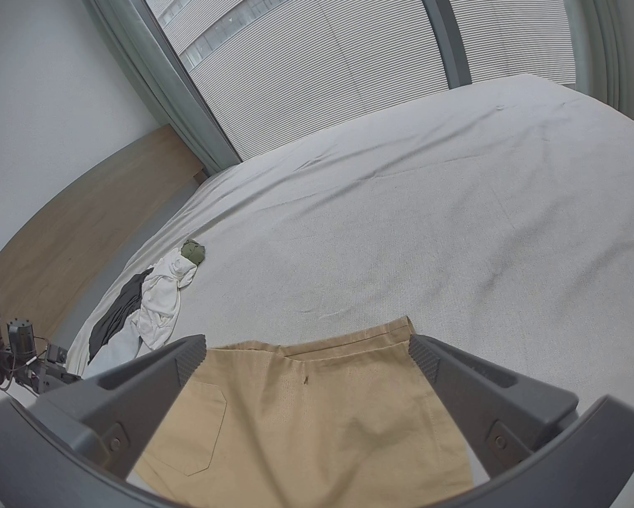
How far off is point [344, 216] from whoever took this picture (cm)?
40.2 centimetres.
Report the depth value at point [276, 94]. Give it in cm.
100.5 centimetres.
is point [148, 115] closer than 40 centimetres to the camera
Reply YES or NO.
NO.
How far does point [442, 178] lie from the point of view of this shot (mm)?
353 millimetres.
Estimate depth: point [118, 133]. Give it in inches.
32.9 inches.
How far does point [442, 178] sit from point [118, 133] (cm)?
154.9 centimetres.
